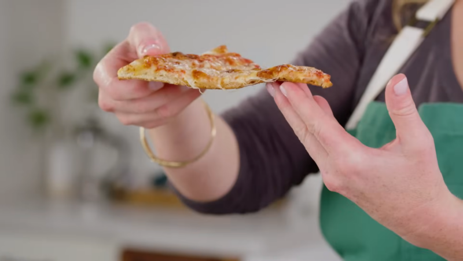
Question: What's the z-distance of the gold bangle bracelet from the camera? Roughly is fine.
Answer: roughly 29 inches

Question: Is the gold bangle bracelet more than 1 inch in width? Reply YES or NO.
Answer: YES

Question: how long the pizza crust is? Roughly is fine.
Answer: roughly 6 inches

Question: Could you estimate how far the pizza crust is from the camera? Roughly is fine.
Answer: roughly 26 inches

